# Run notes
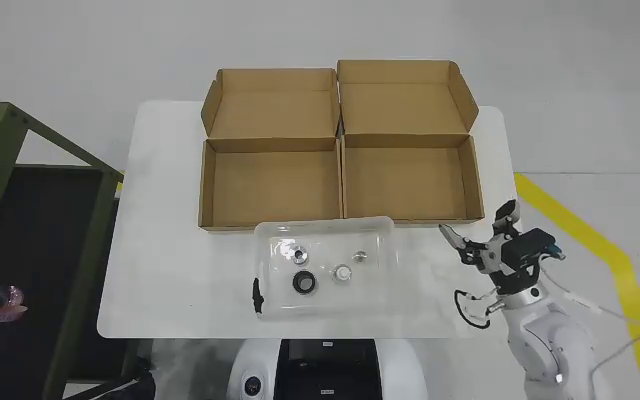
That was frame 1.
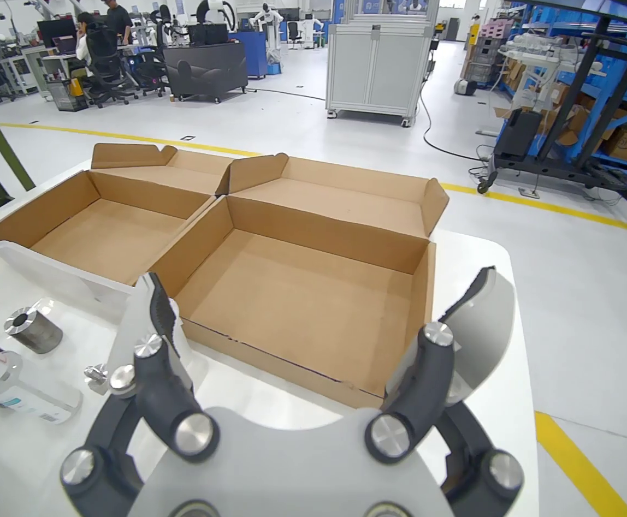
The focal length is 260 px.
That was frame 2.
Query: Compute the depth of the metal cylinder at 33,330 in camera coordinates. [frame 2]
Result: 27.7 centimeters
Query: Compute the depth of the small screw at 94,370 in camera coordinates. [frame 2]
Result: 23.8 centimeters
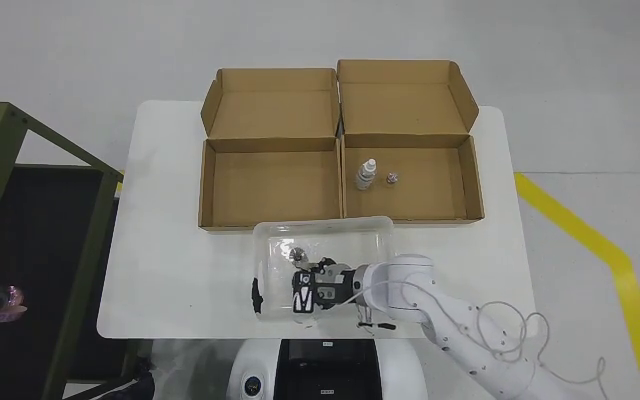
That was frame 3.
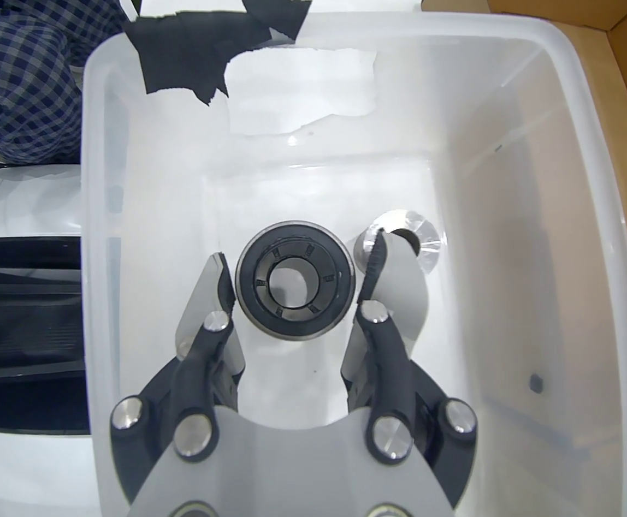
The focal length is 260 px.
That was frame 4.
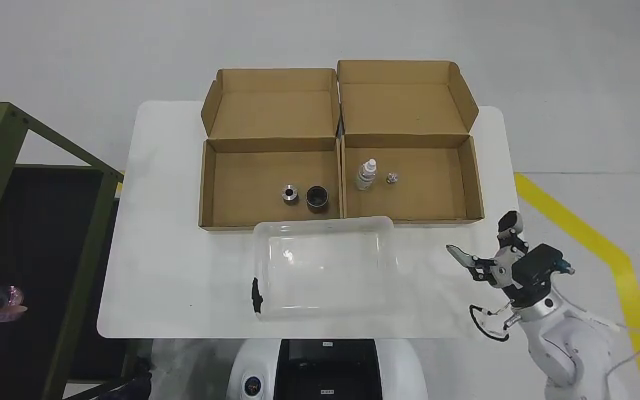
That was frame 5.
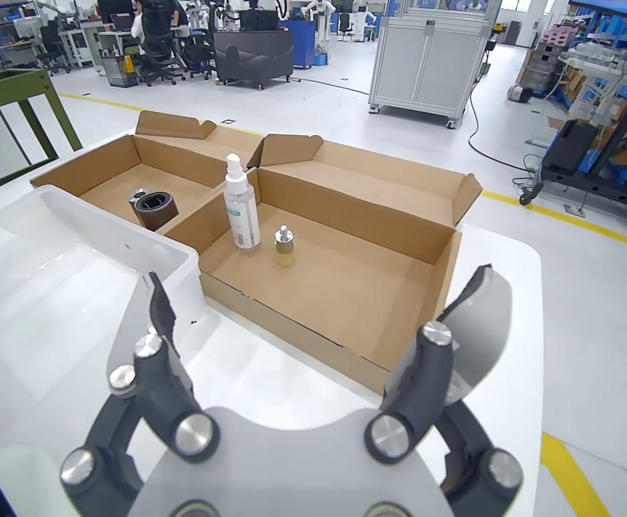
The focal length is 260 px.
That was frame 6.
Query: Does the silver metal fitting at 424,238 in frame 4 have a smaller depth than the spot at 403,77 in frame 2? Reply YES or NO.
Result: YES
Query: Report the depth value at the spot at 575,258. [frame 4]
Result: 10.5 centimeters
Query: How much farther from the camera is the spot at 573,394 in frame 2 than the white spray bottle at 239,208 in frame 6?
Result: 48.4 centimeters
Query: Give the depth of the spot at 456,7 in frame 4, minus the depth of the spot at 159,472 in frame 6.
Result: 11.2 centimeters
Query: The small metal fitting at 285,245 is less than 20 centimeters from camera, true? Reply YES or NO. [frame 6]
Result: NO
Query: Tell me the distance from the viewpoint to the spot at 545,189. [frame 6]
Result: 175.5 centimeters
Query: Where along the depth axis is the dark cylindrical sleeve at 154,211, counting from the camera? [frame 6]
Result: 34.2 centimeters
